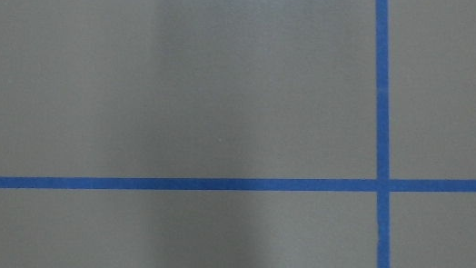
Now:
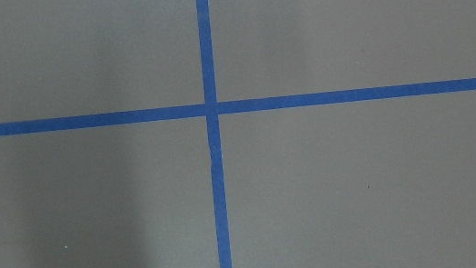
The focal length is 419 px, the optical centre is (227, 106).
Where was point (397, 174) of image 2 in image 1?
out of view
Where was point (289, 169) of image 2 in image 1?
[461, 259]
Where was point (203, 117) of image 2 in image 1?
[373, 193]
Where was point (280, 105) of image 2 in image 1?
[457, 191]
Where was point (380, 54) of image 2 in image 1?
out of view
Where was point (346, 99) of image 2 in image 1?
out of view
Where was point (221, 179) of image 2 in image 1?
[386, 259]
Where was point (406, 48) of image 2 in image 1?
out of view
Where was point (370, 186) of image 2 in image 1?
out of view
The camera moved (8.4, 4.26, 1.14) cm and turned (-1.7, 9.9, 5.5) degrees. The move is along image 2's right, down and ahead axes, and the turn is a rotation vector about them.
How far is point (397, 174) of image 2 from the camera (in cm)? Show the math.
Same point in image 1: out of view, so can't triangulate
Depth ≈ 36.0 cm
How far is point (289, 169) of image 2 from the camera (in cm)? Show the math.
Same point in image 1: (461, 259)
Lens distortion: small
With the camera's turn undone = (461, 259) rotated by (1.7, -9.9, -5.5) degrees = (383, 216)
Parallax in x = 383 − 289 = 94 px
Pixels from centre = 383 − 227 = 156 px
Depth = (focal length × move right − pixels from centre × move ahead) / parallax = (419 × 8.4 − 156 × 1.14) / 94 = (3519.6 − 177.84) / 94 = 3341.76 / 94 = 35.6 cm
